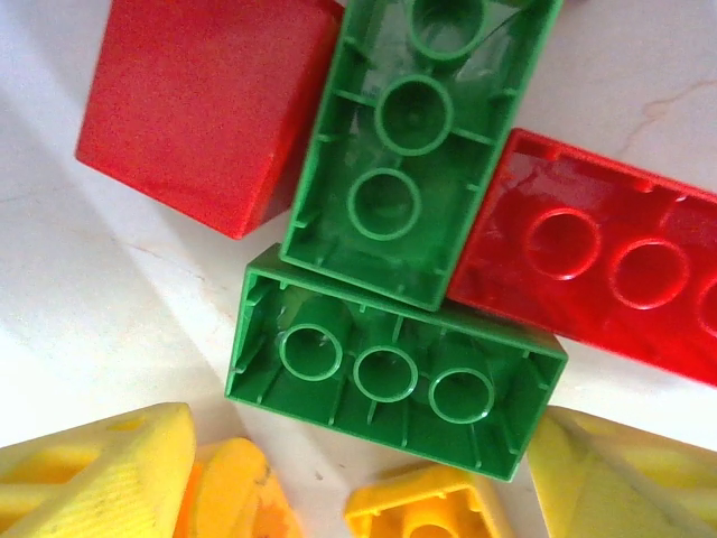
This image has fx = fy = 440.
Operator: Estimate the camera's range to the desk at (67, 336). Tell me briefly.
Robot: About 123 millimetres.
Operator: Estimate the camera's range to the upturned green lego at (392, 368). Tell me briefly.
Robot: About 94 millimetres.
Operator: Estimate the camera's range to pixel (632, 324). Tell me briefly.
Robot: About 80 millimetres.
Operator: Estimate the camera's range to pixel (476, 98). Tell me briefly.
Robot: About 77 millimetres.
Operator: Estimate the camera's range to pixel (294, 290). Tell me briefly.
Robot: About 96 millimetres.
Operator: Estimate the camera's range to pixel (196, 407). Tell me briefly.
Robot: About 124 millimetres.
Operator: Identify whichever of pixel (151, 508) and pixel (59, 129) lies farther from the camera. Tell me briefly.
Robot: Farther: pixel (59, 129)
